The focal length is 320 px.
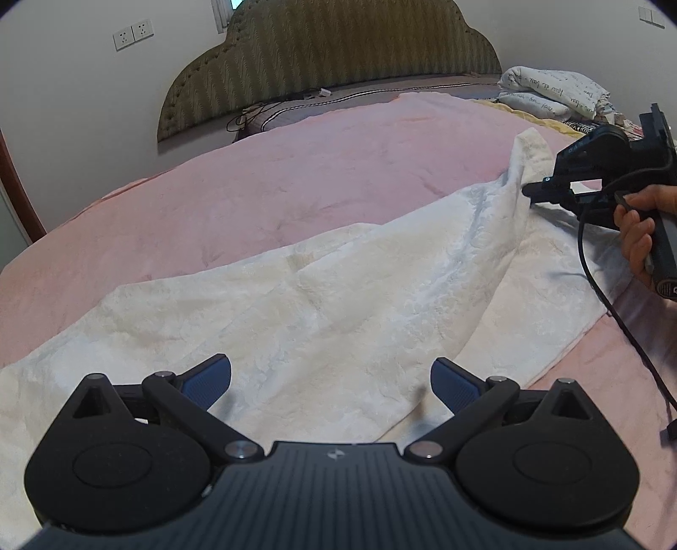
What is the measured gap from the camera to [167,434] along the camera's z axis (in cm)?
6.1

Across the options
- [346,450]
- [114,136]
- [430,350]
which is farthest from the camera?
[114,136]

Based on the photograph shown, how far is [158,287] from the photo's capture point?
0.243 meters

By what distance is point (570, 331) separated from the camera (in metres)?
0.176

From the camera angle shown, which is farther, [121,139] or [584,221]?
[121,139]

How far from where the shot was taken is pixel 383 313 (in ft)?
0.678

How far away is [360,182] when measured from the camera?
1.245 ft

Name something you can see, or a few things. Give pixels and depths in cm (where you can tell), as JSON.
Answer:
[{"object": "black cable", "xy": [613, 311]}, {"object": "pink bed", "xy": [296, 178], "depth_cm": 41.8}, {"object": "padded headboard", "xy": [330, 55], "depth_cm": 122.5}]

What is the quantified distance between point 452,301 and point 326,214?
0.179 metres

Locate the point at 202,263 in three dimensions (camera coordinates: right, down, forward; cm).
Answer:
(-13.3, -2.5, 30.2)

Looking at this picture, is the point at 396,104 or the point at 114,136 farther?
the point at 114,136

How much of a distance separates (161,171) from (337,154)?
1121 millimetres

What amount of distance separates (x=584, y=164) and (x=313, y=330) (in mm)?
274

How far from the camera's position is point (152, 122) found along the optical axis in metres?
1.074

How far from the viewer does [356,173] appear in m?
0.404

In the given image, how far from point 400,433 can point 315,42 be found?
1579 mm

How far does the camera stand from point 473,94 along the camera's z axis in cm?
99.6

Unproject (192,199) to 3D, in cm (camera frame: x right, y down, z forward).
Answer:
(-20.9, -13.0, 42.7)
